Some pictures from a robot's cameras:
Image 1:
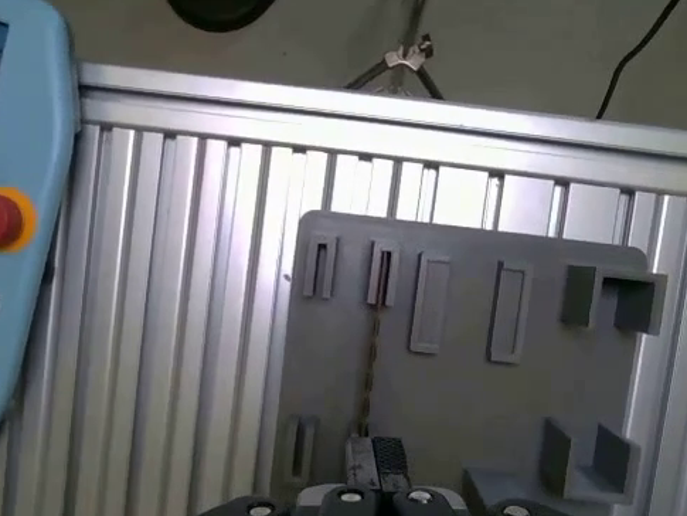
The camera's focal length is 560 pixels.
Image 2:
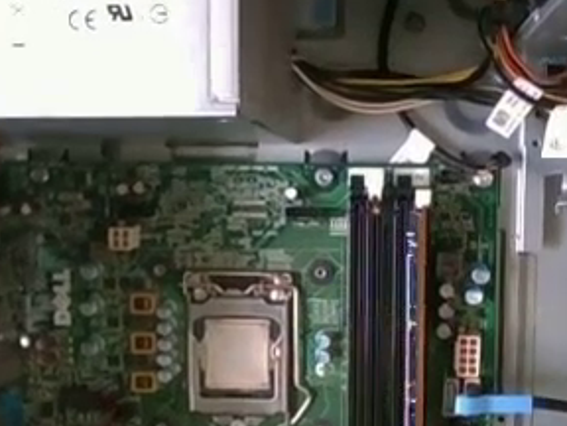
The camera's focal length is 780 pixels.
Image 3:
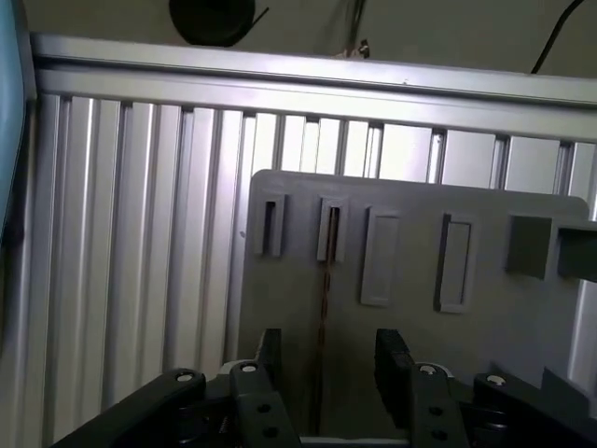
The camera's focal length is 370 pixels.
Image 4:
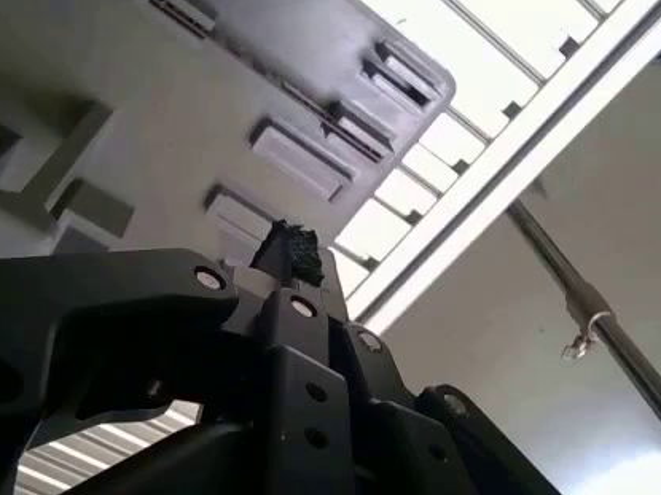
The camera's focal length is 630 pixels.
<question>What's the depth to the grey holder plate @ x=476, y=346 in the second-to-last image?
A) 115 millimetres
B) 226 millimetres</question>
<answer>B</answer>
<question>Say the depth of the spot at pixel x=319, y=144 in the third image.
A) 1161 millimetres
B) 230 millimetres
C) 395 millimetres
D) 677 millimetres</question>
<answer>B</answer>
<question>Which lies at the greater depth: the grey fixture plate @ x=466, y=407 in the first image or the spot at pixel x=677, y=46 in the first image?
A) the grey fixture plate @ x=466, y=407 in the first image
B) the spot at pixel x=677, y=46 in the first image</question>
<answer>B</answer>
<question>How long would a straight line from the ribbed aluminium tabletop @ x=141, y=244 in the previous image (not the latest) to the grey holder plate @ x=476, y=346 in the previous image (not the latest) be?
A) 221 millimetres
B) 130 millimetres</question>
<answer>A</answer>
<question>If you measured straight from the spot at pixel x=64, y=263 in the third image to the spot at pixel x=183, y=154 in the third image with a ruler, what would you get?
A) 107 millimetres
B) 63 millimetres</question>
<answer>A</answer>
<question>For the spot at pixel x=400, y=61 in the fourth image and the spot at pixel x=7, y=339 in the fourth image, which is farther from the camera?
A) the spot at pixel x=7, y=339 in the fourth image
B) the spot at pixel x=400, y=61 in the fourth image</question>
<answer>B</answer>
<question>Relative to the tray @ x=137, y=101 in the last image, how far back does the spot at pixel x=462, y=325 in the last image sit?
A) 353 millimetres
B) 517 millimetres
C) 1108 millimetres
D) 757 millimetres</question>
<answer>C</answer>
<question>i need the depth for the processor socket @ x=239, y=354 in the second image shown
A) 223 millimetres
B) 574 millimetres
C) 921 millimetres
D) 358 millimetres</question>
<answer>D</answer>
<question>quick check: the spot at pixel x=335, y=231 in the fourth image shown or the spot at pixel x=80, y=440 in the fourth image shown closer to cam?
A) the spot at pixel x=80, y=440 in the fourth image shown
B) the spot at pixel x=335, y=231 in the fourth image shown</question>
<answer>B</answer>
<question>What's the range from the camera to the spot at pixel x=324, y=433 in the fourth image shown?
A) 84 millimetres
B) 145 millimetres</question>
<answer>A</answer>
